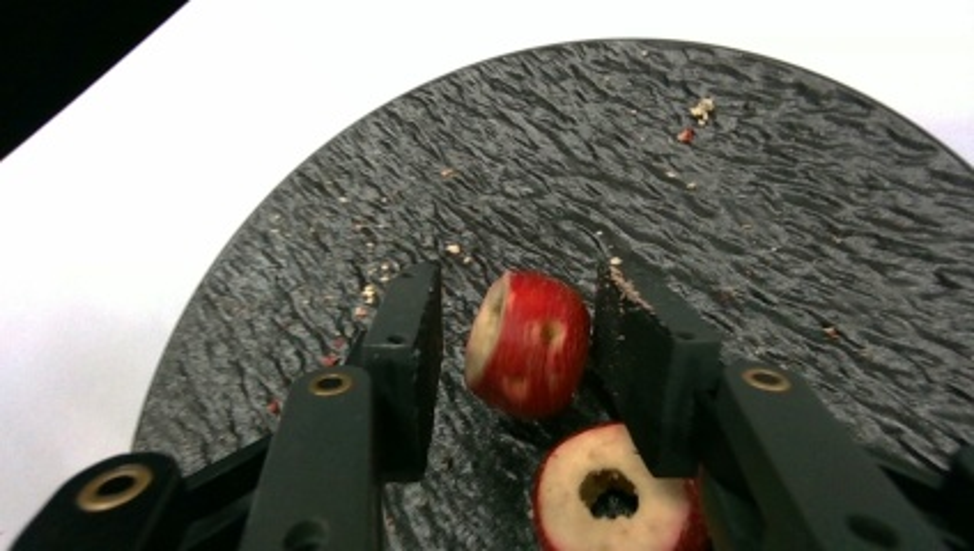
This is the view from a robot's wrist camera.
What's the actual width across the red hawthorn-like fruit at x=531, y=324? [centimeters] About 2.2 cm across.
